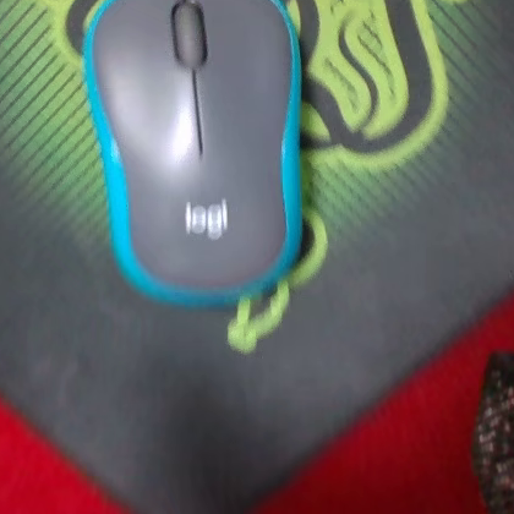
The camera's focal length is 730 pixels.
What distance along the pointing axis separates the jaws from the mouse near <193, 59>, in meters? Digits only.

0.096

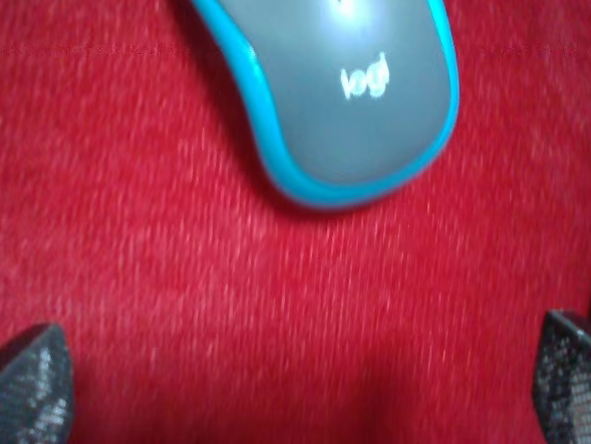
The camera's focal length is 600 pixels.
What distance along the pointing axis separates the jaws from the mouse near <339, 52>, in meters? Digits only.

0.037

